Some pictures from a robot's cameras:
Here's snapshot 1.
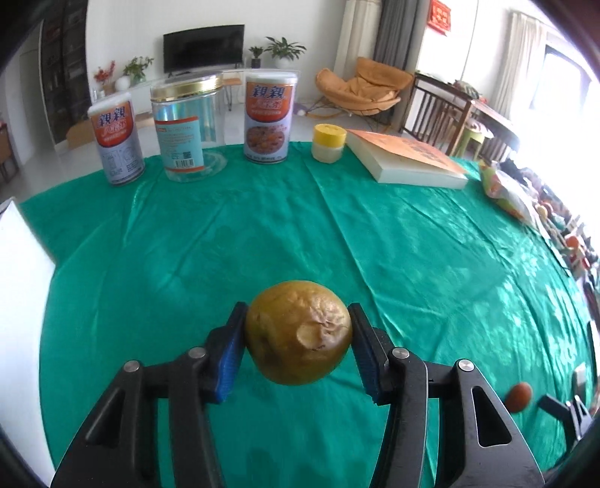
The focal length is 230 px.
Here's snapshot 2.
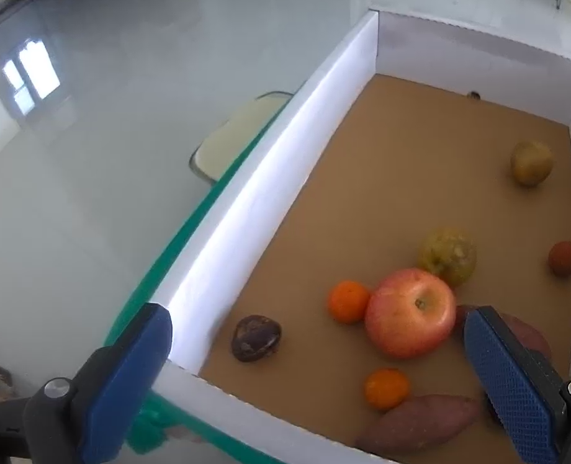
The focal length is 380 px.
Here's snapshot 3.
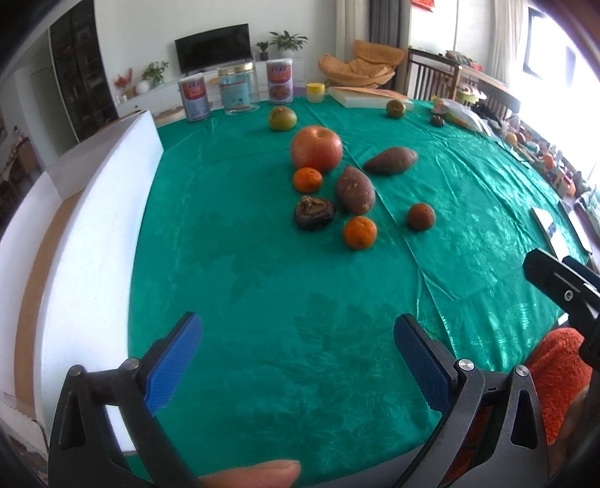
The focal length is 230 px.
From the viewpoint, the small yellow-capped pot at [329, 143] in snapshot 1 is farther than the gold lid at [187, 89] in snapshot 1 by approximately 11.4 cm.
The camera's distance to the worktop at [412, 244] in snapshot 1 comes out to 23.0 cm.
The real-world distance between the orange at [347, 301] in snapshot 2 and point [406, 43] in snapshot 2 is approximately 34.4 cm.
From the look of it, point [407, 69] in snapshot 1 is 155.2 cm from the camera.
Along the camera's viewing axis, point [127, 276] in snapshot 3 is 19.7 cm out.
